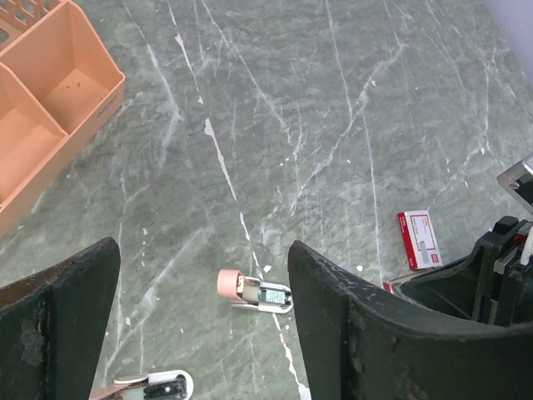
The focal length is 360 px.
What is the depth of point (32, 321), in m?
0.08
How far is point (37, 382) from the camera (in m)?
0.08
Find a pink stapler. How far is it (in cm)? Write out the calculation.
Location: (251, 293)
Opposite edges: (249, 308), (259, 279)
Apparent span = sqrt((259 - 249)**2 + (308 - 279)**2) = 31 px
Actual span ~ 2.9 cm
Distance = focal length * actual span / apparent span = 360 * 2.9 / 31 = 33.7 cm
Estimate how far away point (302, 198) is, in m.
0.41
